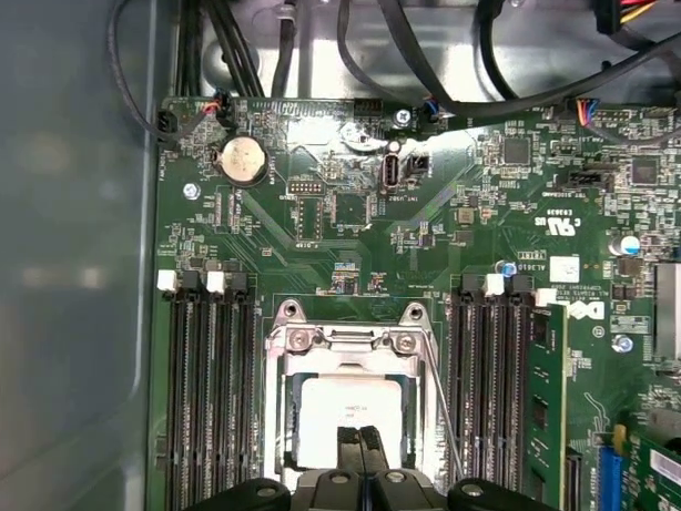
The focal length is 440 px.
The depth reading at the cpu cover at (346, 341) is 19.0 cm.
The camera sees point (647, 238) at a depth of 19.7 cm.
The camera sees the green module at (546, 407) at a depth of 17.3 cm.
